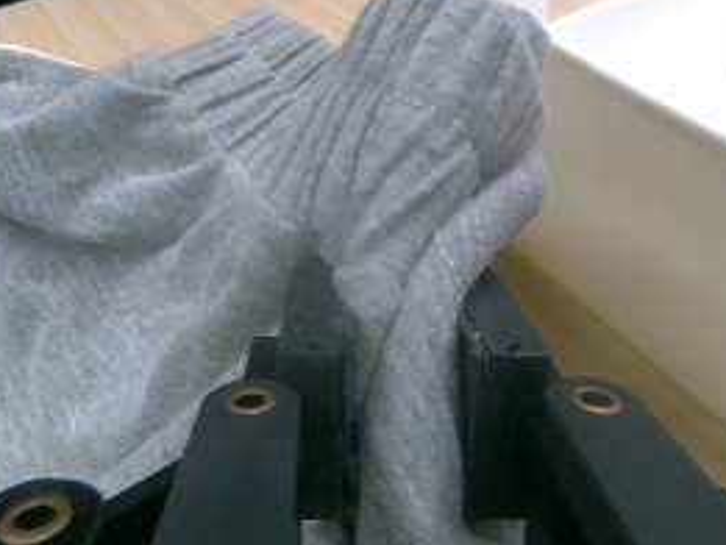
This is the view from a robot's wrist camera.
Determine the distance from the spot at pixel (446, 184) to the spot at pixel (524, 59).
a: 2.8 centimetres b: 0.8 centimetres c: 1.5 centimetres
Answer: a
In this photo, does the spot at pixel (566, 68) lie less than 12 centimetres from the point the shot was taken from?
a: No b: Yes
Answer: a
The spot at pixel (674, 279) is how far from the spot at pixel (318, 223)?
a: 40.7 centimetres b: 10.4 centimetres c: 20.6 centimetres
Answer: b
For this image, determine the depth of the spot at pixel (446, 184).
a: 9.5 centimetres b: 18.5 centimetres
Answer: a
